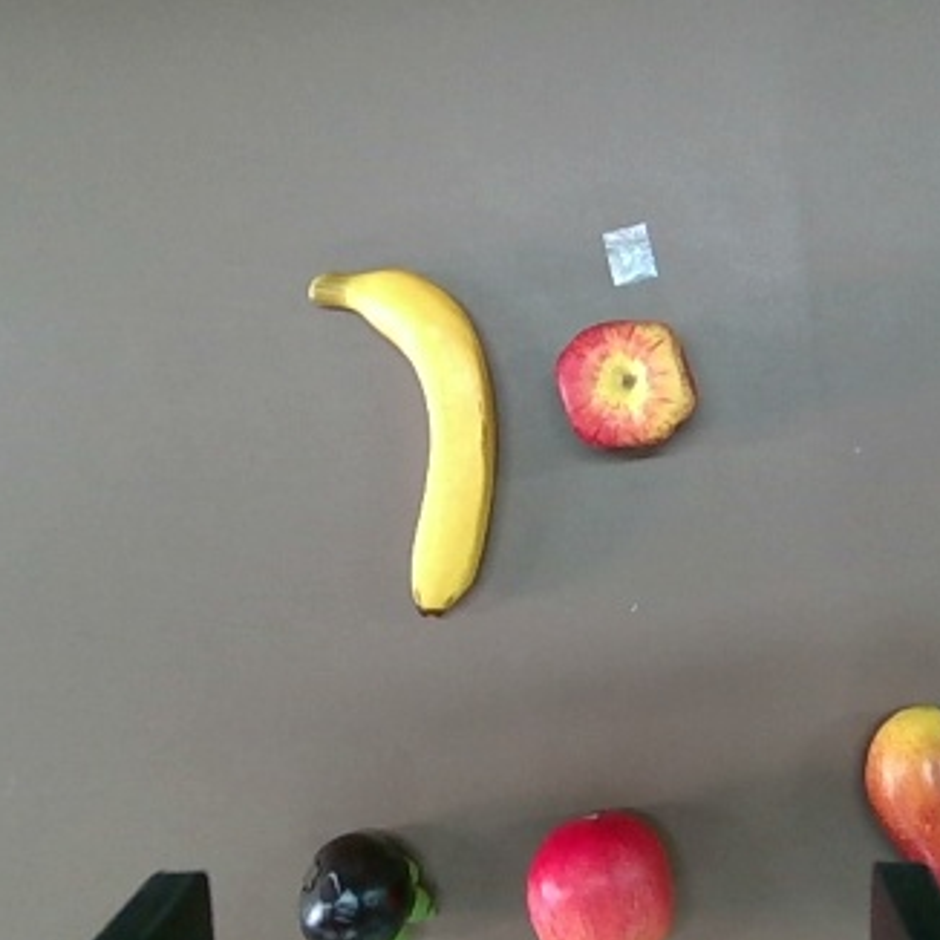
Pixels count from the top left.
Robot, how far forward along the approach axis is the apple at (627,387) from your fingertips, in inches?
Something like 15 inches.
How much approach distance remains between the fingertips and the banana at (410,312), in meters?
0.42 meters or so.
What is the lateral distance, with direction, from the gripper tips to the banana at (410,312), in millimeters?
98 millimeters to the left, more or less.
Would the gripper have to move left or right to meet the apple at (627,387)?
Should be right.
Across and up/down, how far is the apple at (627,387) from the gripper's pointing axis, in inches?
It's 1 inch to the right and 3 inches up.
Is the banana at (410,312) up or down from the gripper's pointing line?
You'd move up.
